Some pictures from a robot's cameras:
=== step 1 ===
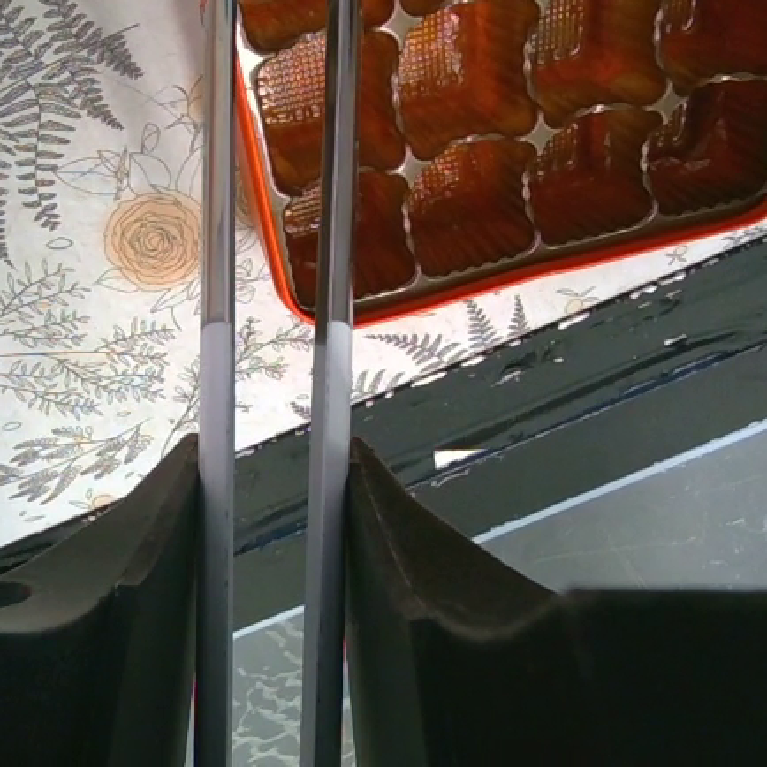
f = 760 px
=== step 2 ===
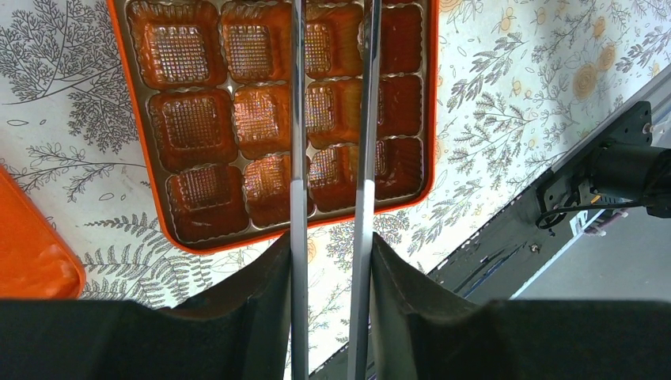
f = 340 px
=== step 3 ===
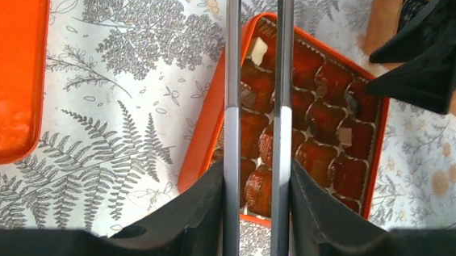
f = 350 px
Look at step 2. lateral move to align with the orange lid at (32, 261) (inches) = left by 7.4
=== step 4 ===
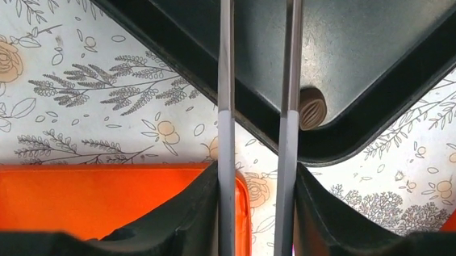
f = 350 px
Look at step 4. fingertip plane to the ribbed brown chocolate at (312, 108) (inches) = 2.3
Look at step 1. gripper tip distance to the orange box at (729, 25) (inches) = 8.1
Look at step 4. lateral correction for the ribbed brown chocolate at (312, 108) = right
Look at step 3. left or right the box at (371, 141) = right
